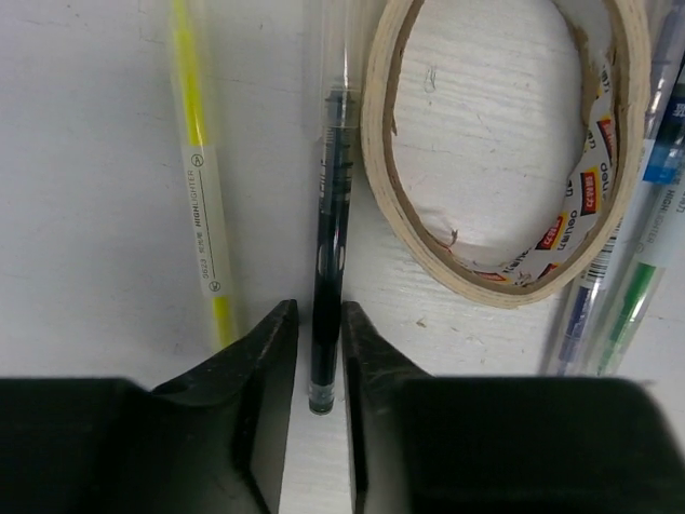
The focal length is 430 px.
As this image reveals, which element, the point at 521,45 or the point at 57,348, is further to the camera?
the point at 57,348

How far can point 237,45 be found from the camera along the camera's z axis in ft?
0.391

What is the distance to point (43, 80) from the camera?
120 mm

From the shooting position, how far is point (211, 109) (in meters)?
0.125

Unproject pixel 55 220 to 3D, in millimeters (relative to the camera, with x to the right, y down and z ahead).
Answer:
(-93, -12, 135)

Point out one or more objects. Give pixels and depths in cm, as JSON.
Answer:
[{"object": "slick round black pen", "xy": [330, 193], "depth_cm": 13.0}]

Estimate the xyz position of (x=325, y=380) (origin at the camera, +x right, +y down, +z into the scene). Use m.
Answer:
(-0.006, 0.045, 0.152)

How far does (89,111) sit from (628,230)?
0.176m

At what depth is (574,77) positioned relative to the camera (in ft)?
0.410

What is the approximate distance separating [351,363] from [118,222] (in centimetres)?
9.4

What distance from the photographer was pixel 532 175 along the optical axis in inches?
5.30

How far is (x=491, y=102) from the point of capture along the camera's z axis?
12.7 cm

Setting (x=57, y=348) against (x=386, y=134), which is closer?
(x=386, y=134)

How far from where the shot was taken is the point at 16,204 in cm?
13.2

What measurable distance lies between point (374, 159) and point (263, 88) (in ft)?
0.128

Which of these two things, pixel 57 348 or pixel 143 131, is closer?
pixel 143 131

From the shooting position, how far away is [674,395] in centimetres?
16.7

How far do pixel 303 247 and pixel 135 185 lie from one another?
0.056 meters
